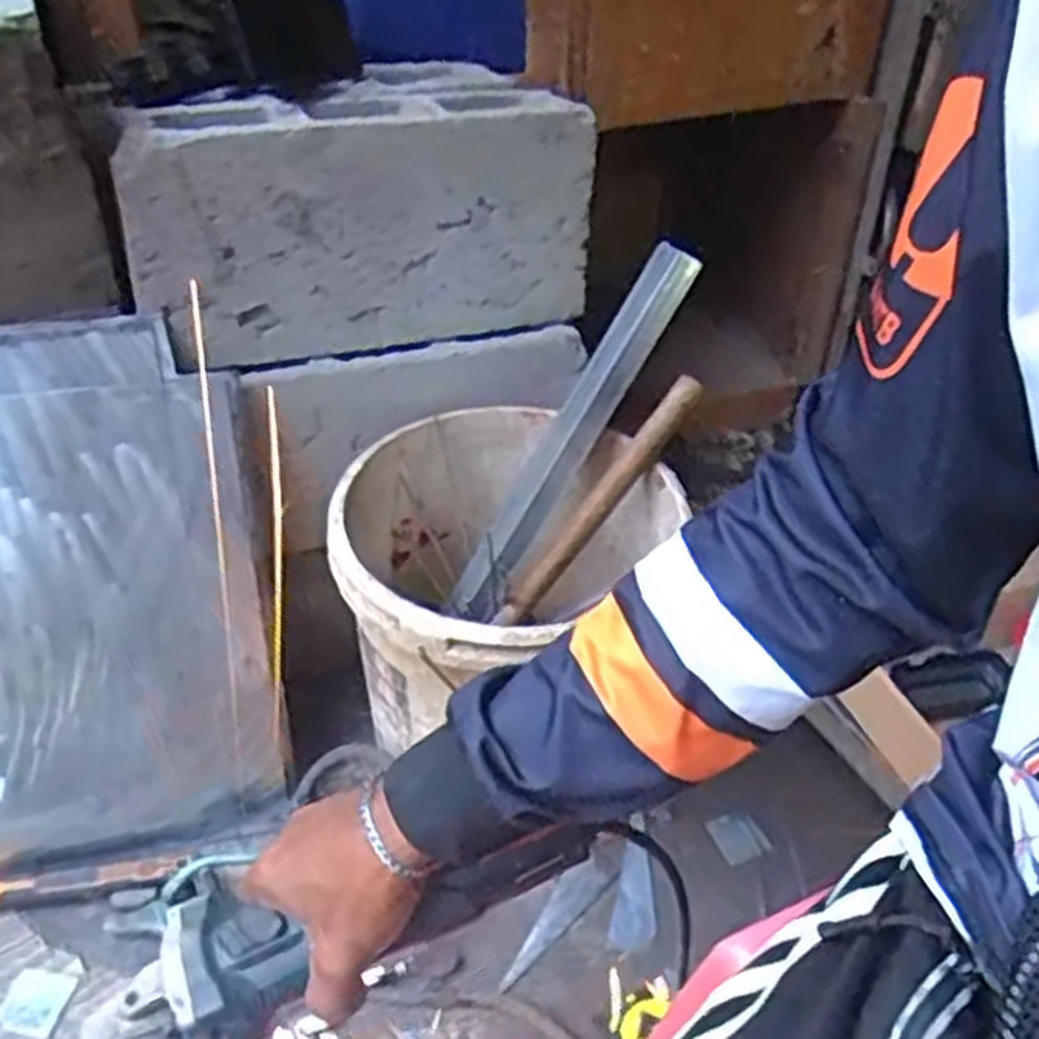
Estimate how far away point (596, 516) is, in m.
0.838
